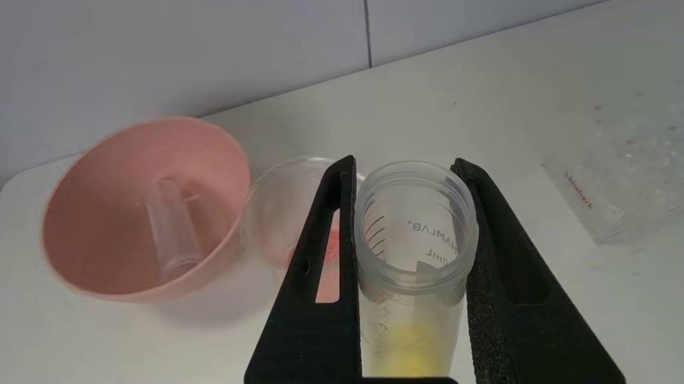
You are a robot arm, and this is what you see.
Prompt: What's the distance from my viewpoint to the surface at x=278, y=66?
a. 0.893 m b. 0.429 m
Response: b.

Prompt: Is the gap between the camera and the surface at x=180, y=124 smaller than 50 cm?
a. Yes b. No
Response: a.

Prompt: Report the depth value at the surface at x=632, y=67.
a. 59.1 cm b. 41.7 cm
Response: b.

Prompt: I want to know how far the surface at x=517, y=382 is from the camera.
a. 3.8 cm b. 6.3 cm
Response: b.

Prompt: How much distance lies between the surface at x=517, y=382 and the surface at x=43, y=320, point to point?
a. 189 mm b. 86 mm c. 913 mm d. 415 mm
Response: d.

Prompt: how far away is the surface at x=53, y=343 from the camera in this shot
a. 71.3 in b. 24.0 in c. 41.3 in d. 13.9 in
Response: d.

